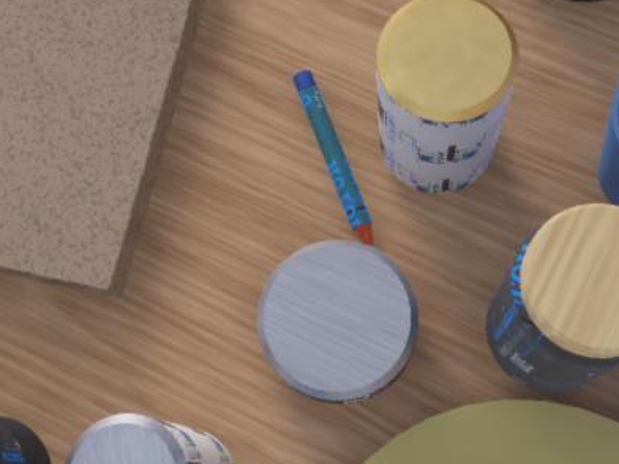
Compute the depth of point (231, 437) in camera coordinates. Give it in meters. Answer in JSON.
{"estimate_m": 0.527}
What's the distance to point (411, 134) from the camera position? Give it in meters. Answer in JSON.
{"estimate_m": 0.467}
I need to know: is point (125, 52) nearer the camera than point (539, 235) is? Answer in JSON.
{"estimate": false}
I'm checking: point (583, 188) further than 0.92 m from the camera? Answer in JSON.
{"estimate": false}
I'd like to know the distance between point (231, 437) and point (411, 134). Give it in meters. Answer in JSON.
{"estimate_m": 0.194}
Could you estimate how far point (449, 270) is from the camera? Give it in meters. Answer in JSON.
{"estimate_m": 0.540}
If I'm looking through this camera, how far away is point (75, 404)? Give it in meters. Answer in JSON.
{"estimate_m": 0.539}
